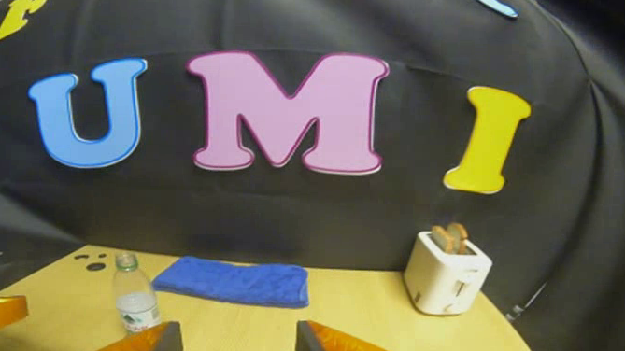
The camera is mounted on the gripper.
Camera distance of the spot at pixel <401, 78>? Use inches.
23.4 in.

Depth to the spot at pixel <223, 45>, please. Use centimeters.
57.0 cm.

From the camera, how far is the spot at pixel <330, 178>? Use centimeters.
64.0 cm.

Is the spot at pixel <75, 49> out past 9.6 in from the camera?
Yep.

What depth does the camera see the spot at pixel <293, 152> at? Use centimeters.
61.8 cm.

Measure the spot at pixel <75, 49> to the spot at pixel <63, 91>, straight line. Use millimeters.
137 mm.

